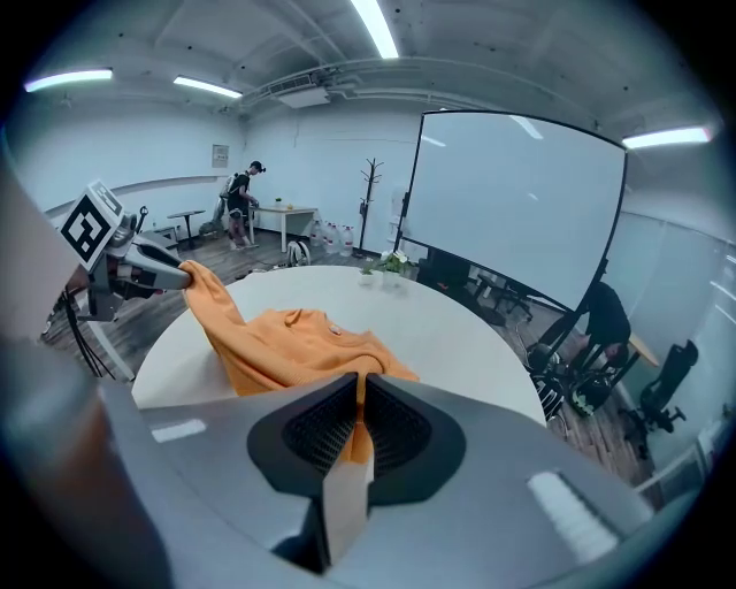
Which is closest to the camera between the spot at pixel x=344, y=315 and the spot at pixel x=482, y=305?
The spot at pixel x=344, y=315
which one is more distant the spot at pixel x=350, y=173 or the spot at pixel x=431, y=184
The spot at pixel x=350, y=173
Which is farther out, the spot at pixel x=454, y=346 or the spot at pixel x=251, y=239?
The spot at pixel x=251, y=239
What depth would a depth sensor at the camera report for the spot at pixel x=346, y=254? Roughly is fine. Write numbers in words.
Three hundred sixteen centimetres
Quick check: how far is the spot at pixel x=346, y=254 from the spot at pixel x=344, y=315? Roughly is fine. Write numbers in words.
Two hundred seventy-eight centimetres
